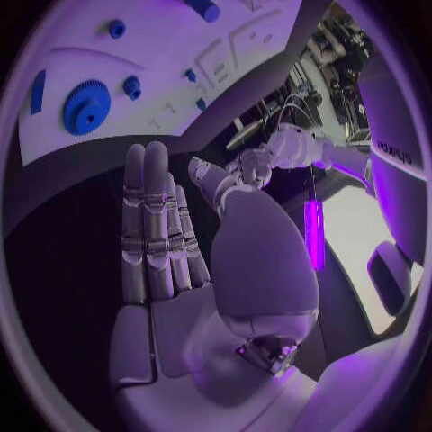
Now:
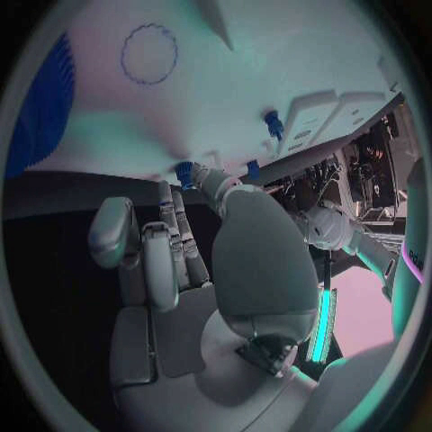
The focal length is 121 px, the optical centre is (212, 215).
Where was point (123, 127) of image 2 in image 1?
[124, 107]
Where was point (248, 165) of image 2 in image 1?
[198, 103]
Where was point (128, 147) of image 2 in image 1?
[126, 116]
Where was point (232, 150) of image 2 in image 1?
[178, 98]
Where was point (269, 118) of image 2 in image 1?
[188, 73]
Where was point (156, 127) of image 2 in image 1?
[136, 103]
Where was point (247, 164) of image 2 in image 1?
[197, 103]
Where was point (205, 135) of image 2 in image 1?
[158, 97]
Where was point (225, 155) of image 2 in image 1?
[175, 102]
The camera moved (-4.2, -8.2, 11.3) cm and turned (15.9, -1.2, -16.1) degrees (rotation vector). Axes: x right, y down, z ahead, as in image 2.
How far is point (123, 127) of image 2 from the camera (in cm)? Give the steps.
In image 1: (124, 107)
Lens distortion: too large to triangulate
Depth by eye: about 5.4 cm
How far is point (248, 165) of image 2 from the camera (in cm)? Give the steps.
In image 1: (198, 103)
Lens distortion: too large to triangulate
Depth by eye: about 19.6 cm
